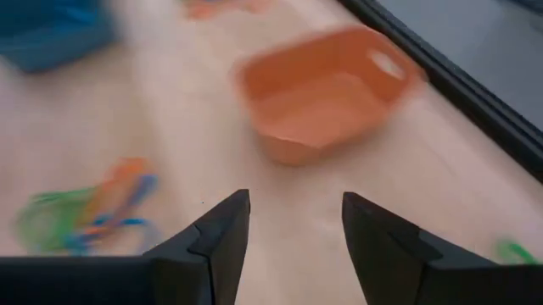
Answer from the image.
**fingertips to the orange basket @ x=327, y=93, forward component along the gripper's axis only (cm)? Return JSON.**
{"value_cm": 21.0}

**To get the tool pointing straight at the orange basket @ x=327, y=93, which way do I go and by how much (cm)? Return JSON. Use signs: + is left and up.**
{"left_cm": -4.9, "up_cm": 1.1}

